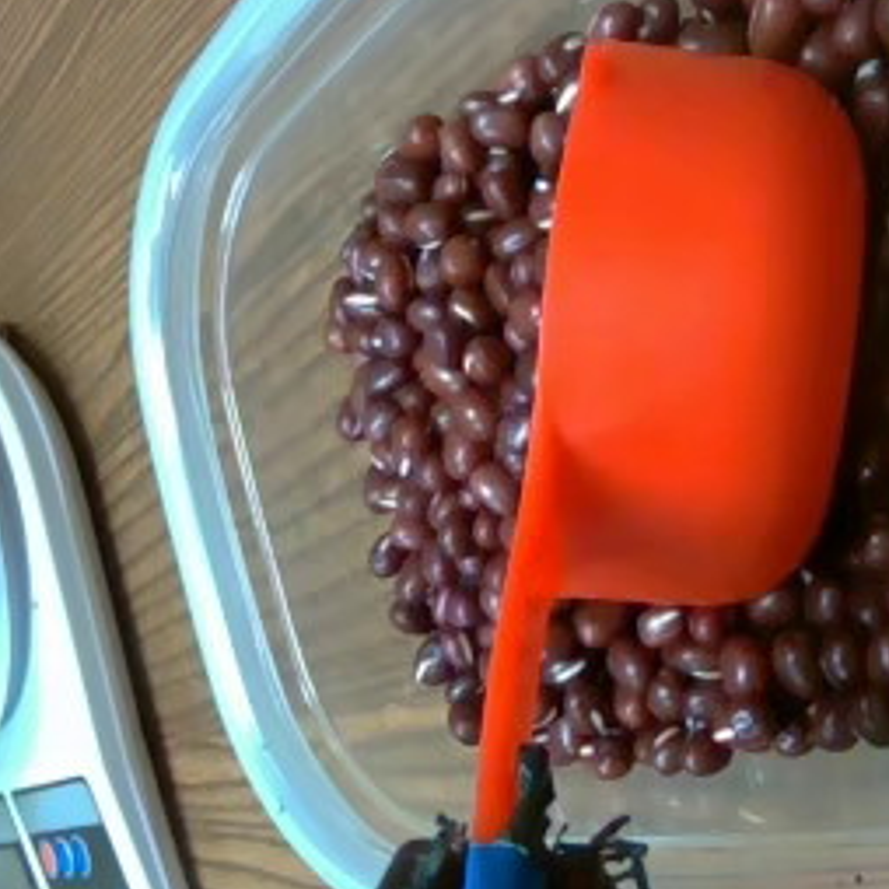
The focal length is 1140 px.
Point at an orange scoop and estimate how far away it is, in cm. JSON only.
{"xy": [701, 299], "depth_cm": 10.6}
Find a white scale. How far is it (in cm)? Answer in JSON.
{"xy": [47, 796], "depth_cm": 35.5}
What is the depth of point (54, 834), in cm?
35.9
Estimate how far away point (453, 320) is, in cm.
15.2
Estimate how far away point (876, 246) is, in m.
0.126
